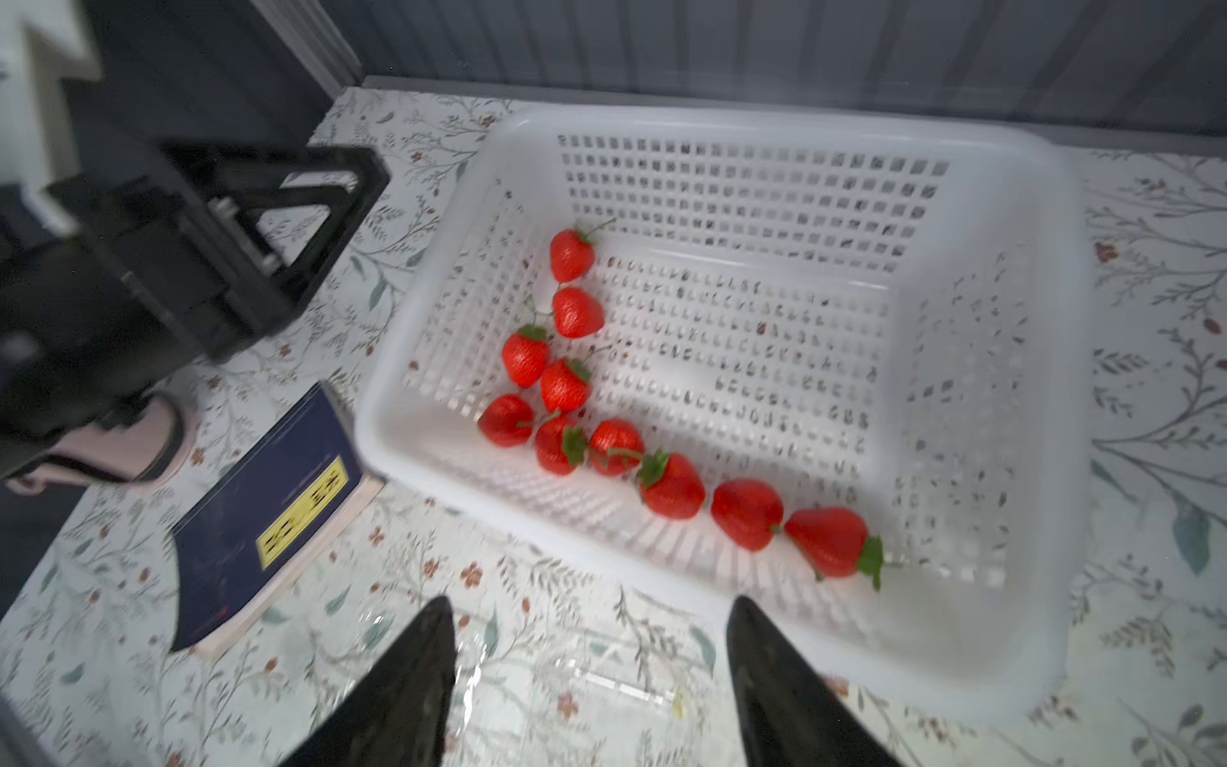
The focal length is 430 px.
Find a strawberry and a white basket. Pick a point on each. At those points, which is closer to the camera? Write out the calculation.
Strawberry: at (748, 507), depth ~ 25.8 cm
White basket: at (837, 278), depth ~ 32.1 cm
Depths: 25.8 < 32.1
Closer: strawberry
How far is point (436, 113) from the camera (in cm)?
51.7
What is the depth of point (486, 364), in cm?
33.8
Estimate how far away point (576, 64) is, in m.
0.462
